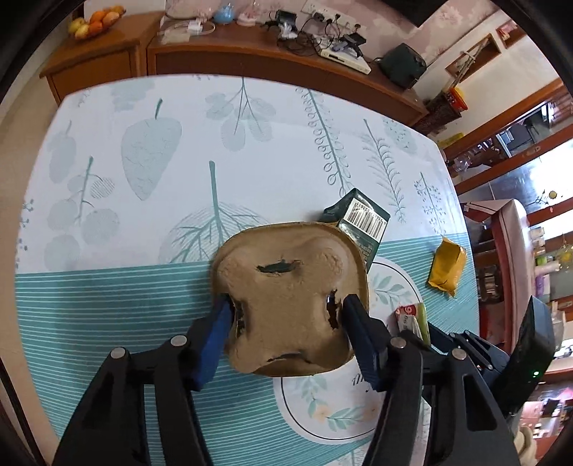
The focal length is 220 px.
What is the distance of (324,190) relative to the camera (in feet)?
0.675

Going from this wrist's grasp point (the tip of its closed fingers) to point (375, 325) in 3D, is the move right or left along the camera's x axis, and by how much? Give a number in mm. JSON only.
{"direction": "right", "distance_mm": 37}

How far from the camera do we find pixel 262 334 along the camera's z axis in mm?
97

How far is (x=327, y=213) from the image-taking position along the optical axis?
0.183 metres

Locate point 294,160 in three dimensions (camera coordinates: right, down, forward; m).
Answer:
(0.009, -0.080, 0.202)

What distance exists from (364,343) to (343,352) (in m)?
0.030

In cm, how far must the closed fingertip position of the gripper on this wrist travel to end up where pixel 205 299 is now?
5.9

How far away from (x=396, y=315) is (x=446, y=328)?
0.428 ft

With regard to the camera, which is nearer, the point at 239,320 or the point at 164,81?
the point at 239,320

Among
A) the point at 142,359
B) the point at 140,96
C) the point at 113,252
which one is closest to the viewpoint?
the point at 142,359

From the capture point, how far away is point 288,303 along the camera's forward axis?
0.322 ft

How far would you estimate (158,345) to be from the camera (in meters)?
0.124

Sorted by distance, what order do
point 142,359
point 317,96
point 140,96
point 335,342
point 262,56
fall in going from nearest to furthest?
point 142,359 → point 335,342 → point 140,96 → point 317,96 → point 262,56

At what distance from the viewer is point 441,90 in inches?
42.83

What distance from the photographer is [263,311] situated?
9.8 centimetres

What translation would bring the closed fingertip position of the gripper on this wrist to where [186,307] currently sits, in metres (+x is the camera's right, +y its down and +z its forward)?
(-0.069, 0.010, 0.008)

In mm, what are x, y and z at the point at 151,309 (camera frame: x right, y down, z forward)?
(-94, 46, 129)

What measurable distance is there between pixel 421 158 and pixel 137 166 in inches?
15.91

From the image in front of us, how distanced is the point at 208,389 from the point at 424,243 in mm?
290

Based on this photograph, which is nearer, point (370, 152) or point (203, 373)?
point (203, 373)

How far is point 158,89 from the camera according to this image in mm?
164

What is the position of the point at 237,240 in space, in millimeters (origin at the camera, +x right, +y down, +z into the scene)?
(-26, -1, 119)

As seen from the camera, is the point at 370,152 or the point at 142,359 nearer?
the point at 142,359

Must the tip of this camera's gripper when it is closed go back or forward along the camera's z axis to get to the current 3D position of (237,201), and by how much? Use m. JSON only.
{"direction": "forward", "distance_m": 0.040}

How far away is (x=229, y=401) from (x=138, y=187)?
7.07 inches

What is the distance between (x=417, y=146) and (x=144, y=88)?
1.389ft

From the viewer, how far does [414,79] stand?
38.33 inches
